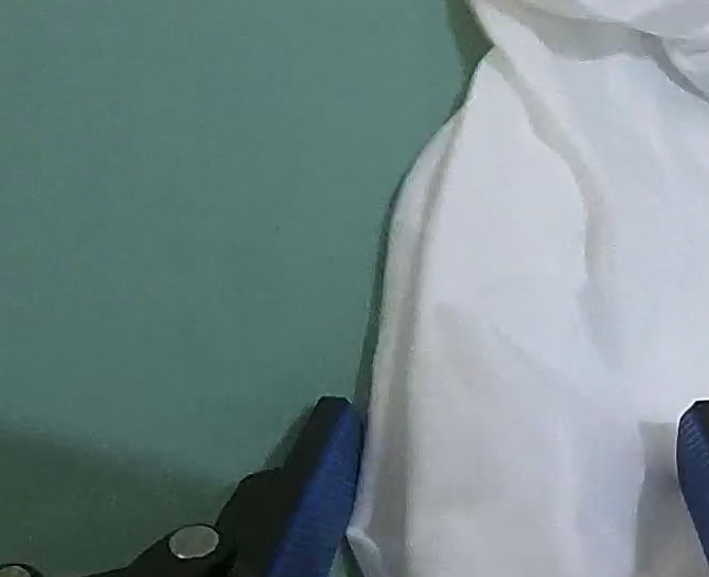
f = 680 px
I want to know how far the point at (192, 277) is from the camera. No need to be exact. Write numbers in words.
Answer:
One hundred thirty-six millimetres
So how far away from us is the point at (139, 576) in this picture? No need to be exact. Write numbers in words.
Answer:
Seventy-seven millimetres
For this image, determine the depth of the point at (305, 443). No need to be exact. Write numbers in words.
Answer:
One hundred eight millimetres
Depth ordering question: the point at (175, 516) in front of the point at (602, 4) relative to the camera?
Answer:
Yes
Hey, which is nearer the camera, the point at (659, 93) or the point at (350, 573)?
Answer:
The point at (350, 573)
